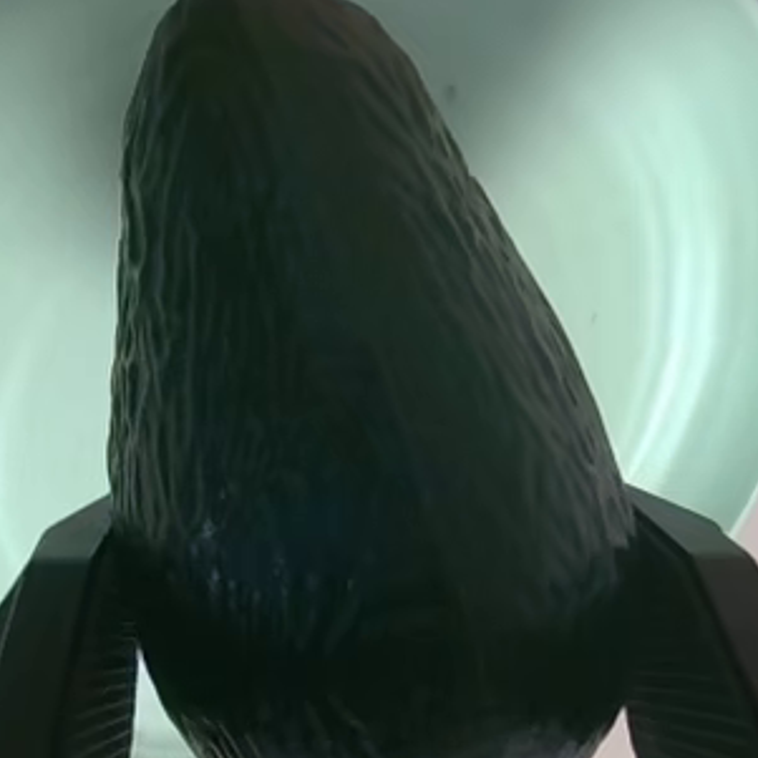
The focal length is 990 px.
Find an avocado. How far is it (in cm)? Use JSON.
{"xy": [371, 509], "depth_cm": 8.4}
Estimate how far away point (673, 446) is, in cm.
21.3
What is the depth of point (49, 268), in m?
0.151
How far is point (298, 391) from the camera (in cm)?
8.6
